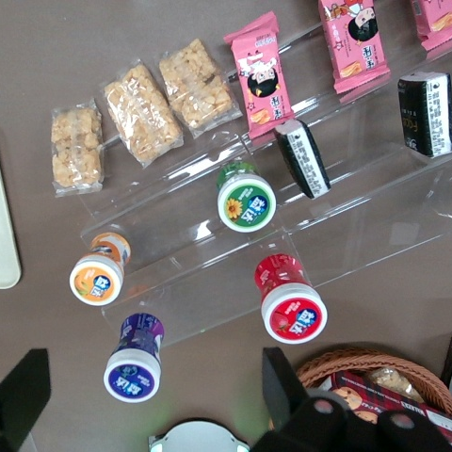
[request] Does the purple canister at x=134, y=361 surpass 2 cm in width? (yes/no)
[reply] Yes
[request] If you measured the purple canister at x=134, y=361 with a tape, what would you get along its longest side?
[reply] 9.3 cm
